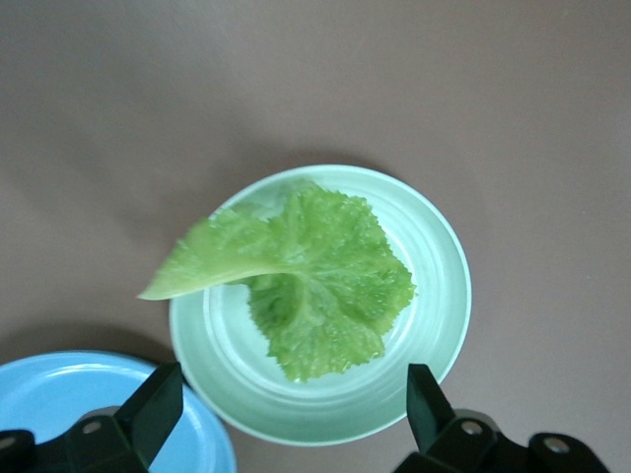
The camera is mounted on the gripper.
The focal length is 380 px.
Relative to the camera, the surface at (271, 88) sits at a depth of 239 mm.
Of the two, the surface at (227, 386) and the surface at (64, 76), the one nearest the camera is the surface at (64, 76).
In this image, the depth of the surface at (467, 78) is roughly 254 mm.
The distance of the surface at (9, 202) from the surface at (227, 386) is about 180 mm.
